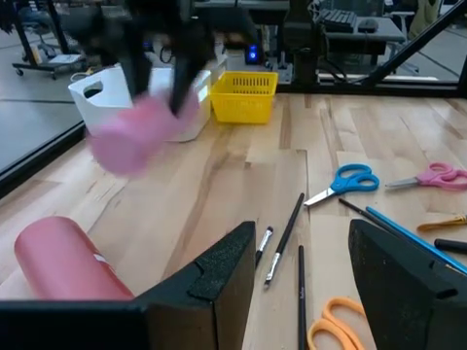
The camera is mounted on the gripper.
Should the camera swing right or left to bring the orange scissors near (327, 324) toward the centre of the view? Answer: Right.
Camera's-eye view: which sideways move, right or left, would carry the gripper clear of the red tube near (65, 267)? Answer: Right.
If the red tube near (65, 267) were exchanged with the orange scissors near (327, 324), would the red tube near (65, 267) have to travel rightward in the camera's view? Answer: Yes.
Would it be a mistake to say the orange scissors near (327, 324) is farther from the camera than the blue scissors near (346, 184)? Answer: Yes.
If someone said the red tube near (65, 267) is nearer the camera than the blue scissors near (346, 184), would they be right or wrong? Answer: Right.
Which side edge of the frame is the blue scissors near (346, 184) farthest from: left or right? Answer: Left.
